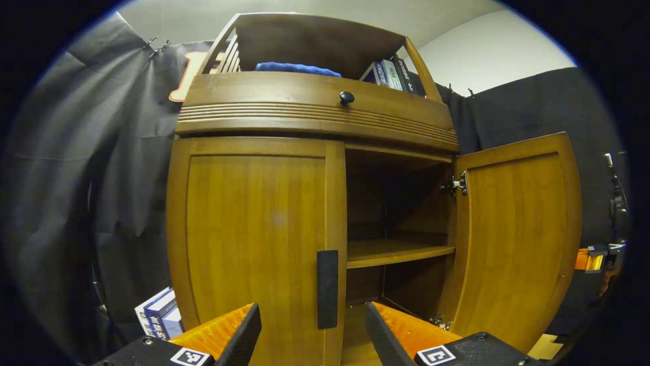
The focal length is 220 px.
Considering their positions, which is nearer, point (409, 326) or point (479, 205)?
point (409, 326)

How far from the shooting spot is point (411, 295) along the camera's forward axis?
507 mm

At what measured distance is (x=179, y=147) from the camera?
0.26 meters

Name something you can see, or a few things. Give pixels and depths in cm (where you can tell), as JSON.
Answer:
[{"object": "round knob", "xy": [346, 97], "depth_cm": 32.9}, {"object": "blue cloth", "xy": [296, 69], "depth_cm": 36.9}, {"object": "dark handle", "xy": [327, 289], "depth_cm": 26.3}, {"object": "wooden shoe cabinet", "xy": [313, 115], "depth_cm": 32.3}, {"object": "shelf", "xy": [396, 251]}]

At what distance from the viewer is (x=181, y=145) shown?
260mm

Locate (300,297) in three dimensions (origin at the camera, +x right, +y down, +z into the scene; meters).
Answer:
(-0.035, 0.191, 0.273)

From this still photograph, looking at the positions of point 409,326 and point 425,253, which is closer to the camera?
point 409,326

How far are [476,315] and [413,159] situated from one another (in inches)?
15.70

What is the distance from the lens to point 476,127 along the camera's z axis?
1.03m

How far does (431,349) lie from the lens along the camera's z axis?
2.27 inches

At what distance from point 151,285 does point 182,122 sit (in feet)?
2.06

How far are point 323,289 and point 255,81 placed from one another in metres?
0.39

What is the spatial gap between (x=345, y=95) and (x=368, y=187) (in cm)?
44.2

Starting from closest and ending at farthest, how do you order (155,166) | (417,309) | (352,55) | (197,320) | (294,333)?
(197,320), (294,333), (417,309), (155,166), (352,55)

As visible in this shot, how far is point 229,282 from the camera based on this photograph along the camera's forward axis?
249 millimetres

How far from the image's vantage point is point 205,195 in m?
0.26

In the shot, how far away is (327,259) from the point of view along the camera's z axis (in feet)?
0.90

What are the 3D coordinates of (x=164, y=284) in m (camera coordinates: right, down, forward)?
(-0.536, 0.365, 0.481)
